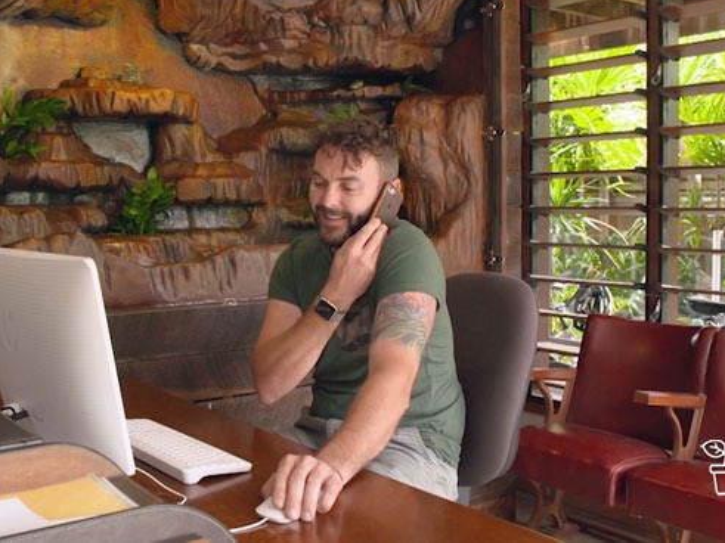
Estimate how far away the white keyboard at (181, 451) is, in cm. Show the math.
Opposite edges: (126, 419), (249, 472)
Real size ≈ 28.0 cm
Apparent size = √((249 - 126)² + (472 - 419)²) = 134 px
Focal length ≈ 910 px
Distance = focal length · real size / apparent size = 910 · 28.0 / 134 = 190.1 cm
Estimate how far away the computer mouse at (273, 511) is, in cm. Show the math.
Opposite edges: (264, 499), (288, 523)
Real size ≈ 5.8 cm
Apparent size = √((288 - 264)² + (523 - 499)²) = 34 px
Distance = focal length · real size / apparent size = 910 · 5.8 / 34 = 155.2 cm
